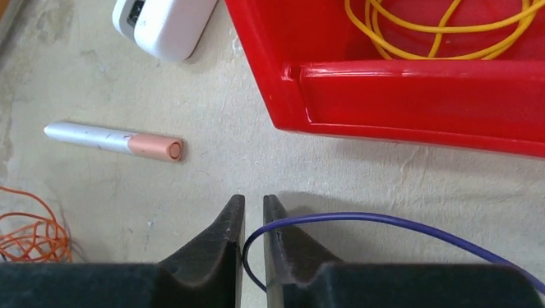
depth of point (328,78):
106 millimeters.
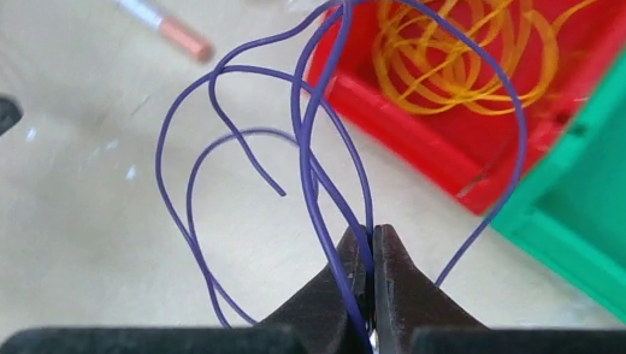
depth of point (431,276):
305 millimeters.
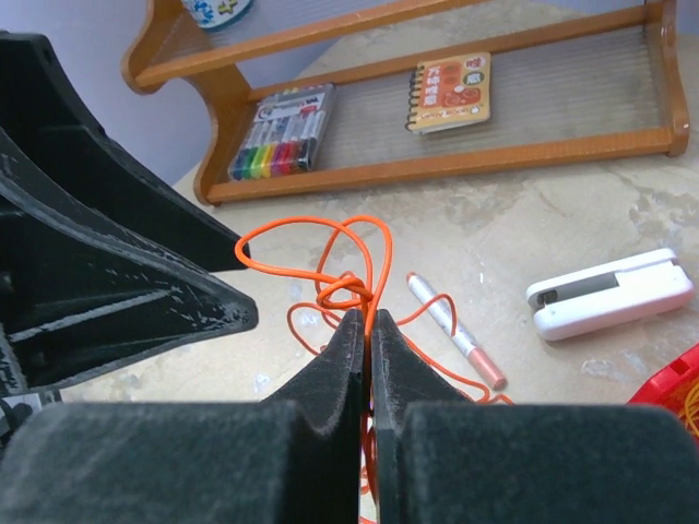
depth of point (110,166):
195 millimeters.
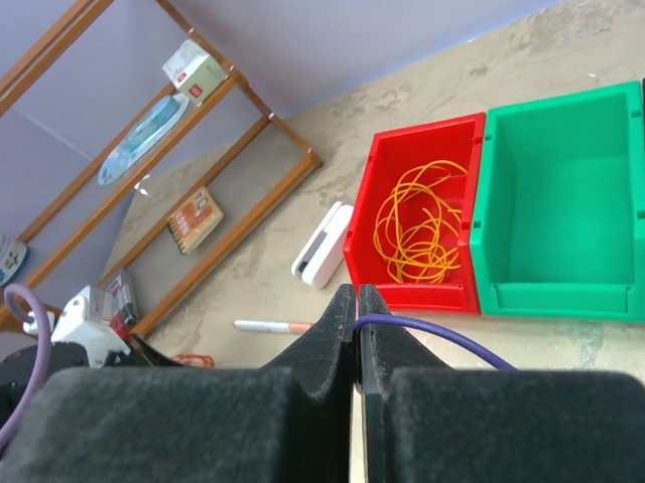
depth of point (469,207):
350 millimeters.
